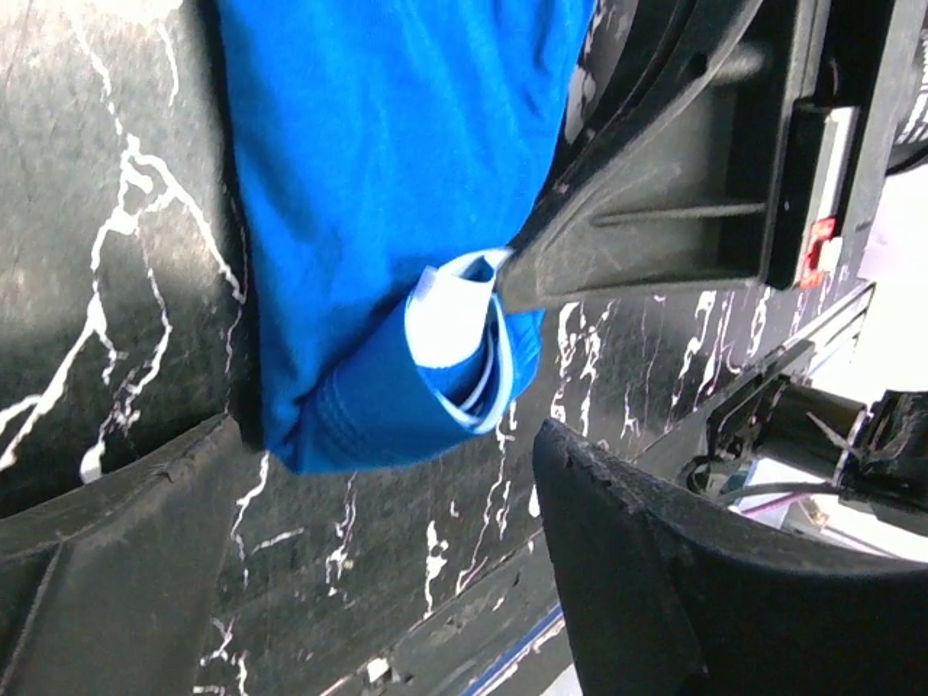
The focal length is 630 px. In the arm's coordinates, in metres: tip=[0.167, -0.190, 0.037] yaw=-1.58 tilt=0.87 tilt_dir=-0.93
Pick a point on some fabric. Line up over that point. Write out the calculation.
Fabric: at (398, 94)
Where the gripper would land: (383, 428)
Offset right in the picture: about 0.017 m
Offset up in the picture: about 0.074 m
Picture right, in the arm's axes = (cos(yaw), sin(yaw)) = (cos(-1.58), sin(-1.58)) = (-0.009, -1.000)
Picture up, in the arm's axes = (-sin(yaw), cos(yaw)) = (1.000, -0.009)
Move = offset right * picture right + offset up * picture up = 0.017 * (-0.009, -1.000) + 0.074 * (1.000, -0.009) = (0.074, -0.018) m
Target = tip + move = (0.167, -0.190) + (0.074, -0.018) = (0.241, -0.208) m
Distance to move = sqrt(0.074^2 + (-0.018)^2) = 0.076 m
Lined up already (within 0.02 m)? 0.076 >= 0.02, so no
